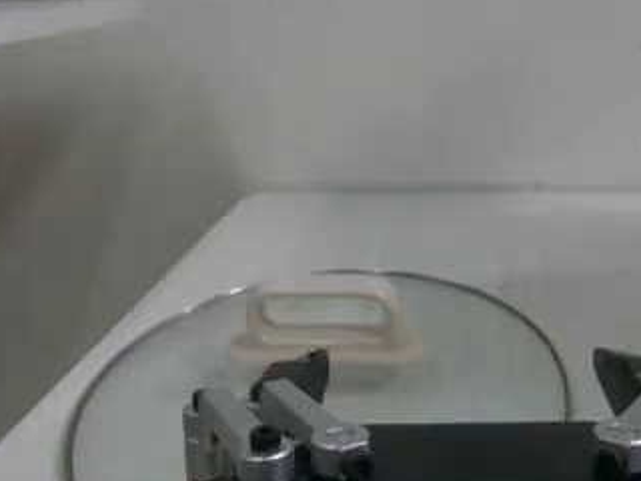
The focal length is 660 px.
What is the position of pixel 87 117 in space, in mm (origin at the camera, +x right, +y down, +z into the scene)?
(-248, -135, 754)

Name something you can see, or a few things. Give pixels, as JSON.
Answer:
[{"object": "glass cover", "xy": [213, 357]}]

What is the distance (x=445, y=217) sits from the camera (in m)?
0.626

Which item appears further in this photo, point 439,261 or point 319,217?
point 319,217

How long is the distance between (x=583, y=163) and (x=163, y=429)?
1.593 ft

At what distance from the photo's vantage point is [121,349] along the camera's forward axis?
460mm

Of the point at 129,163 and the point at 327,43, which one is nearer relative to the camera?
the point at 327,43

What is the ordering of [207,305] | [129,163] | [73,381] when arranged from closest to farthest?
[73,381]
[207,305]
[129,163]

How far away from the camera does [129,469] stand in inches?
13.94

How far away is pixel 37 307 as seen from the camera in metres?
0.867

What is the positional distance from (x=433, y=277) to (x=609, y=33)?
31.7 cm

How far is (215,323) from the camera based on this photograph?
478 millimetres

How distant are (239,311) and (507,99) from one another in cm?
34.9

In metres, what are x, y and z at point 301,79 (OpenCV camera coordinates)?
(-0.018, -0.167, 0.686)

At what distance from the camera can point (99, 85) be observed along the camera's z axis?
0.737m

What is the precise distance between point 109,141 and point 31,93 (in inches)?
3.72

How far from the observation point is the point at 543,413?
0.351 metres

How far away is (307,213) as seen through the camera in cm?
66.9
